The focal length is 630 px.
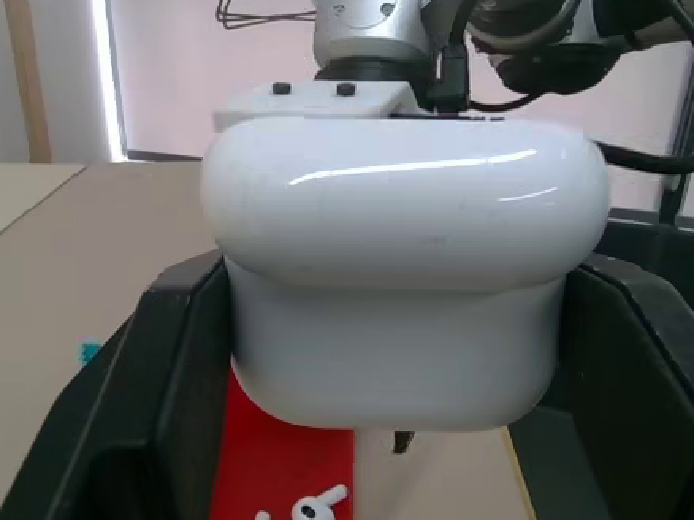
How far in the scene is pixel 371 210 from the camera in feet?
0.248

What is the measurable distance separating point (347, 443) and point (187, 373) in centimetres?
24.0

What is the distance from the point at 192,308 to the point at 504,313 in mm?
42

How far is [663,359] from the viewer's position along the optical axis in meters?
0.068

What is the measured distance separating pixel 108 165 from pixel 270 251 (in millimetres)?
679

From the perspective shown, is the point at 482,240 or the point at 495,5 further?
the point at 495,5

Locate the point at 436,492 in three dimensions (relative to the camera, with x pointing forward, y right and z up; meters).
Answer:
(0.279, 0.039, -0.102)

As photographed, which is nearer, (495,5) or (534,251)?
(534,251)

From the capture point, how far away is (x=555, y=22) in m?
0.300

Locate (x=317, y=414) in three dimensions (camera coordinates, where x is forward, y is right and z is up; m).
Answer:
(0.095, -0.004, -0.023)

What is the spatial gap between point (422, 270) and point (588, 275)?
0.97 inches

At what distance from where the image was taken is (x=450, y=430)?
0.315ft

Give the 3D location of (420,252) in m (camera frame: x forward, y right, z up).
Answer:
(0.077, 0.009, 0.001)

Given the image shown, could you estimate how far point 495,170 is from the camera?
7.6 cm

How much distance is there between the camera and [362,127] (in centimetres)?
8.2

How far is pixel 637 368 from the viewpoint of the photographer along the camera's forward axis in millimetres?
71

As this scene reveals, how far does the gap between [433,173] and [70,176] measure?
669mm

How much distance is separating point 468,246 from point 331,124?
2.4 centimetres

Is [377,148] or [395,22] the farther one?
[395,22]

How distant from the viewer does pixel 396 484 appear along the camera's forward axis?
0.283 metres

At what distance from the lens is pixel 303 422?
0.097m
